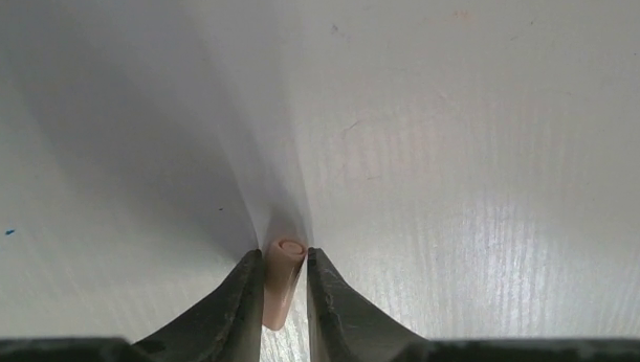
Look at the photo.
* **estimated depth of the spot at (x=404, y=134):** 129 millimetres
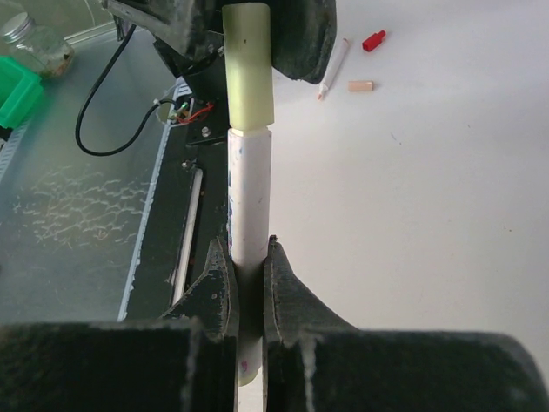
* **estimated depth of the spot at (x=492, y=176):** 378 millimetres
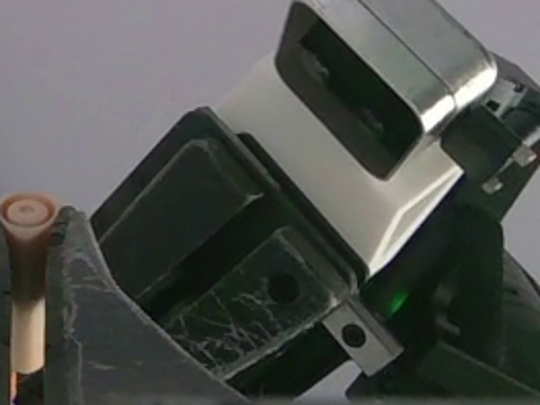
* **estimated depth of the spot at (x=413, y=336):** 308 millimetres
